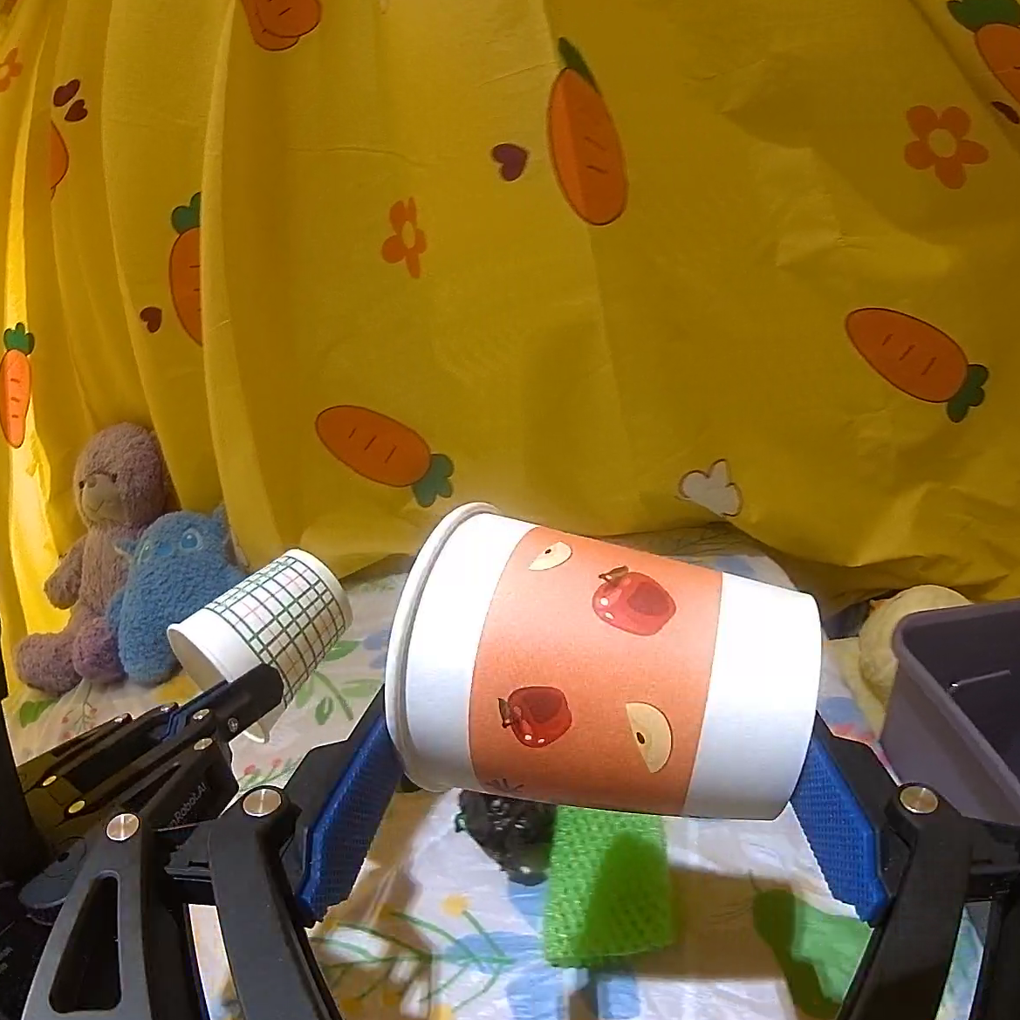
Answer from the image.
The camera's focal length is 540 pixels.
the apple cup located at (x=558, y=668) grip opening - 5.1 cm
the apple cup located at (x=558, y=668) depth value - 9.0 cm
